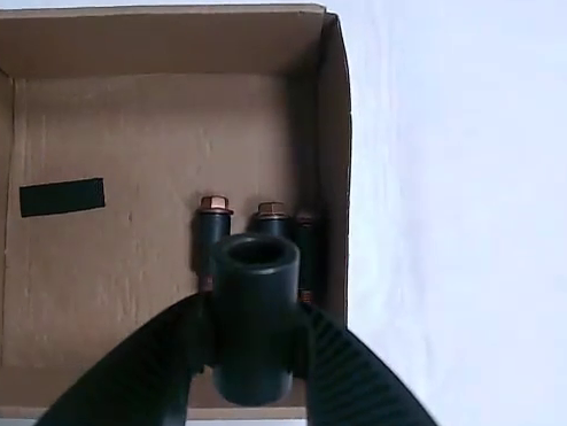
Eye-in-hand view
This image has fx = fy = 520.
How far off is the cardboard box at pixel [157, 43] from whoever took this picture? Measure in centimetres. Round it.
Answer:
I'd say 26 centimetres.
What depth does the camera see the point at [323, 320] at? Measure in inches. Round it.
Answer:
Looks like 5 inches.
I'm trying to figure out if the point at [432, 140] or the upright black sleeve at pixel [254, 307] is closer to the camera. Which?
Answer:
That's the upright black sleeve at pixel [254, 307].
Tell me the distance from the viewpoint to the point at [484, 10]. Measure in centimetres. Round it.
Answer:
30 centimetres, roughly.
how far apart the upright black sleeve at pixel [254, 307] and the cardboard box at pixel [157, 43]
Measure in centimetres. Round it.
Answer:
About 19 centimetres.
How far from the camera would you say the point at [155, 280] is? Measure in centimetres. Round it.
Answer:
Roughly 28 centimetres.
